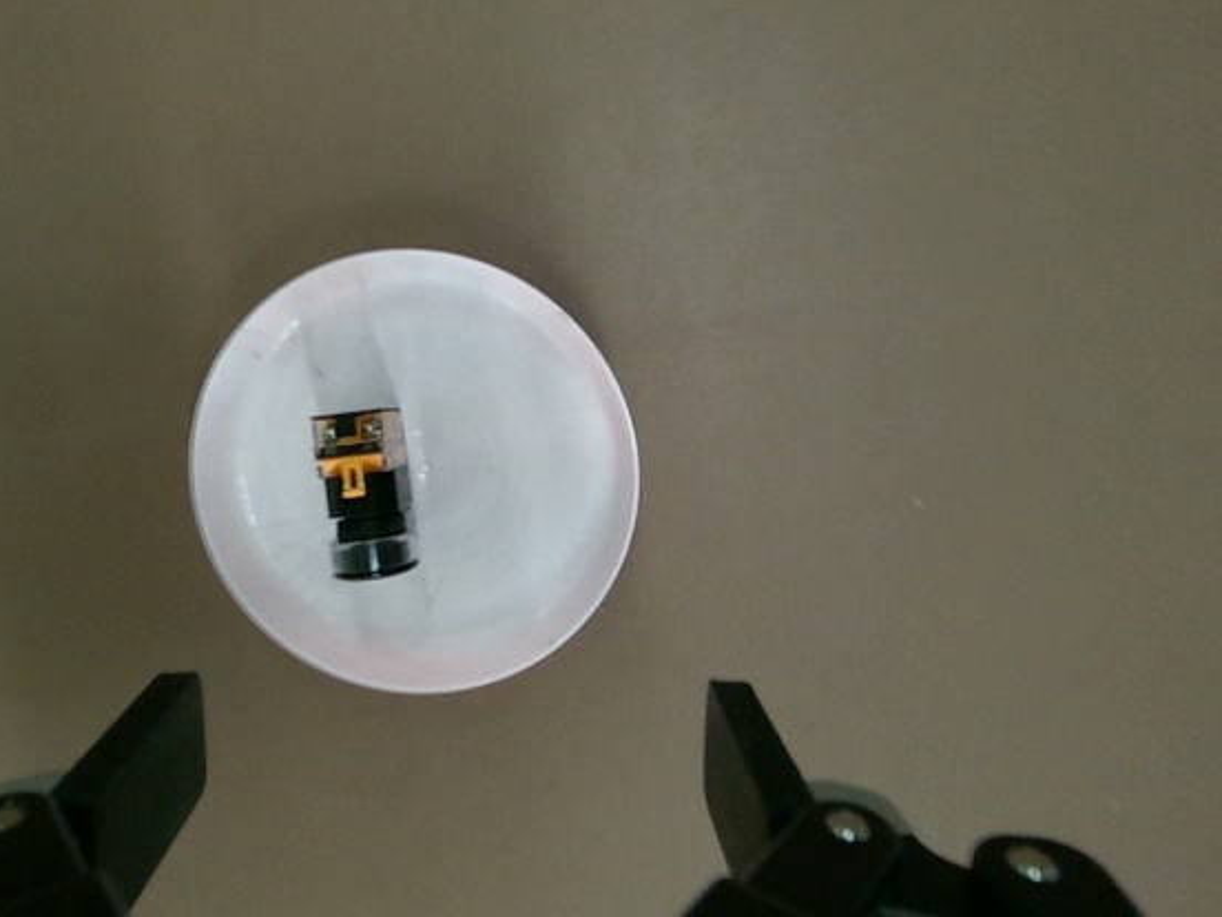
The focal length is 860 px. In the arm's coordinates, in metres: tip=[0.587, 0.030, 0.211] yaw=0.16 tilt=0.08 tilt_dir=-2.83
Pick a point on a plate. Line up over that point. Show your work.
Plate: at (521, 439)
Spot straight below the gripper: (527, 469)
Gap right in the image ≈ -0.003 m
Gap up in the image ≈ 0.013 m
Image right, in the arm's axes = (cos(yaw), sin(yaw)) = (cos(0.16), sin(0.16)) = (0.987, 0.159)
Image up, in the arm's axes = (-sin(yaw), cos(yaw)) = (-0.159, 0.987)
Move = gap right * image right + gap up * image up = -0.003 * (0.987, 0.159) + 0.013 * (-0.159, 0.987) = (-0.005, 0.012) m
New position = tip + move = (0.587, 0.030) + (-0.005, 0.012) = (0.582, 0.042) m
Distance to move = sqrt((-0.005)^2 + 0.012^2) = 0.013 m
Already lined up (within 0.02 m)? 0.013 < 0.02, so yes
